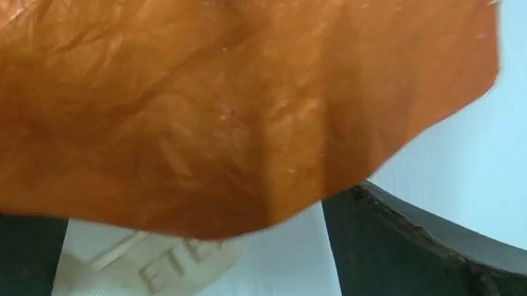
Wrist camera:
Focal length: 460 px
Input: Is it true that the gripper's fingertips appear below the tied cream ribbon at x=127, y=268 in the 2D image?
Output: nope
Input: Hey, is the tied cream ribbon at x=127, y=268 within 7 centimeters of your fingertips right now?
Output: yep
